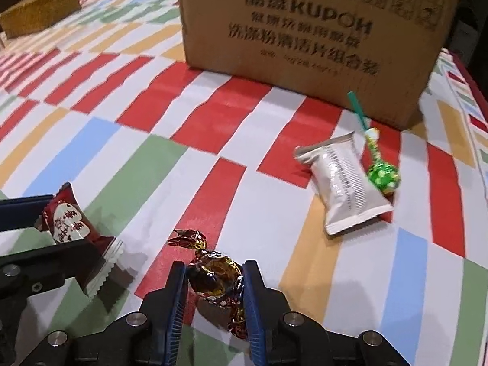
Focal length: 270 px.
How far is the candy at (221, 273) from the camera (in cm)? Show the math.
True span ≈ 2.2 cm
Opposite edges: (198, 295), (234, 261)
Span in the image = √((234 - 198)² + (295 - 261)²) = 50 px
Distance from the camera = focal length · true span / span in the image = 270 · 2.2 / 50 = 11.9 cm
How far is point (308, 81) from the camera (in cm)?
21.6
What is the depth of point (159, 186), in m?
0.182
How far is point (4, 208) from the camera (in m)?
0.112
